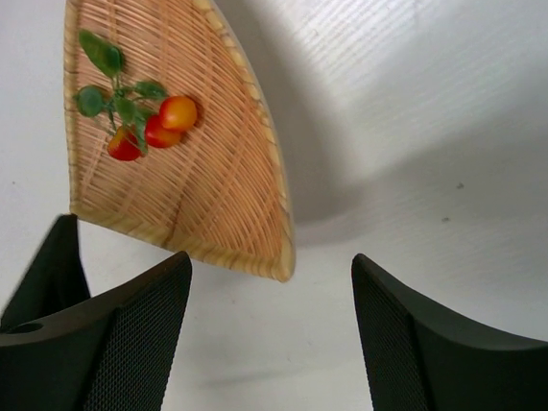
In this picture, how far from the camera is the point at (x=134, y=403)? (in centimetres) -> 9.7 cm
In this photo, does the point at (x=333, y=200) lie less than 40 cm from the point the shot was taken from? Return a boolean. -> true
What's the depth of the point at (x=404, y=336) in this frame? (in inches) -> 3.4 in
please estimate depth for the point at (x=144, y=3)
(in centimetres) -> 23.3 cm
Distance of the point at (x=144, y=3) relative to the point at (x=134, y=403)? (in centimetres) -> 22.5 cm
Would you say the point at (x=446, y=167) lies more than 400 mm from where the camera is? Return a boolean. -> false
